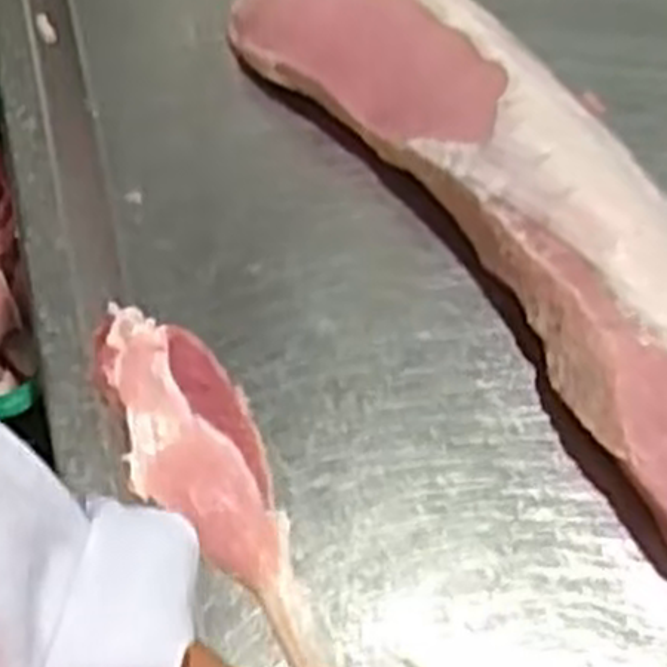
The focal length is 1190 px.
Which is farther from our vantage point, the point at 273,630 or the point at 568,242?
the point at 568,242

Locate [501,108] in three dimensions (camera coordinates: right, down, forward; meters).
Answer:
(0.094, -0.124, 0.677)

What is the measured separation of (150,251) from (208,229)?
37 millimetres

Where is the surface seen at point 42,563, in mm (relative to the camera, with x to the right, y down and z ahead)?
(-89, 71, 367)

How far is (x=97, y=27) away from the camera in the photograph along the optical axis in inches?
31.84

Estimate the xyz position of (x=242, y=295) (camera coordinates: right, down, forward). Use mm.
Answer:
(-50, -20, 676)

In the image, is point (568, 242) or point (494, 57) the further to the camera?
point (494, 57)

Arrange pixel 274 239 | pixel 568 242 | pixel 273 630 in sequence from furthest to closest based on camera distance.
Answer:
pixel 274 239
pixel 568 242
pixel 273 630

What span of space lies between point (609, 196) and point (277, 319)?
0.19 meters

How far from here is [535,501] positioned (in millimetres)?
603

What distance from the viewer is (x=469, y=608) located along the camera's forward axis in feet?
1.88

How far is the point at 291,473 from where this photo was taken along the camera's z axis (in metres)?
0.62

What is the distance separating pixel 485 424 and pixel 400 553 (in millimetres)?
89

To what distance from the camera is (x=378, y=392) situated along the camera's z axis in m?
0.64

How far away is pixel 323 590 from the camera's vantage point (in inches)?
22.77

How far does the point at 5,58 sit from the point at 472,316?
0.32 meters

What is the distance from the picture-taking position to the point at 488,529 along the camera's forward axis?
59.5 centimetres

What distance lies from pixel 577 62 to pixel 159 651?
1.802ft

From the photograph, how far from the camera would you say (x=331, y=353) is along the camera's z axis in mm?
653

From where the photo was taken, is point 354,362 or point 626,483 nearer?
point 626,483

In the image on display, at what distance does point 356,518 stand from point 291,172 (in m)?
0.23

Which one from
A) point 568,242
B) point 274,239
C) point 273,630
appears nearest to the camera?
point 273,630

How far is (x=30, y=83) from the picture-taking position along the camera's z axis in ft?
2.42
